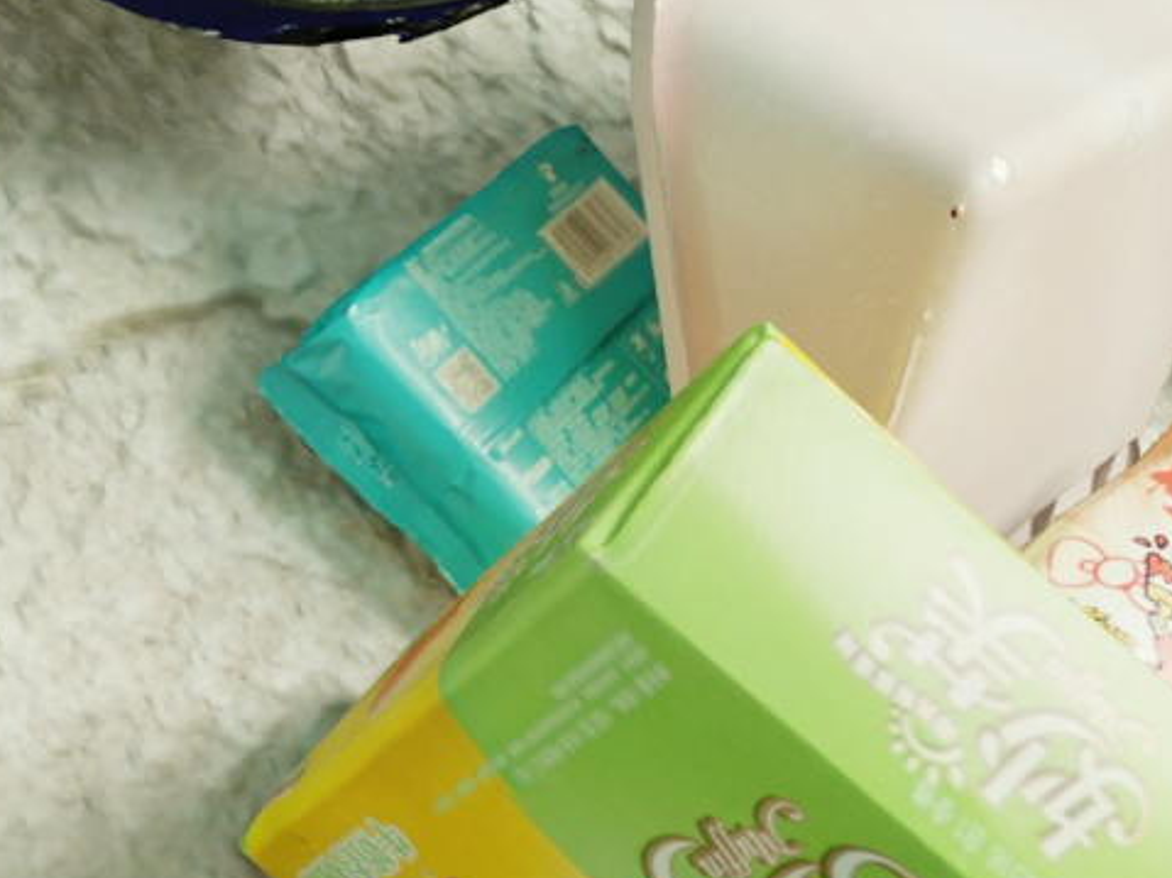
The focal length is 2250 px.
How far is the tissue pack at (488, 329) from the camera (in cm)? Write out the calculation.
Opposite edges: (331, 469), (634, 187)
True size ≈ 11.7 cm
Size in pixels = √((634 - 331)² + (469 - 187)²) = 414 px
Distance from the camera = focal length · true size / size in pixels = 2250 · 11.7 / 414 = 63.6 cm
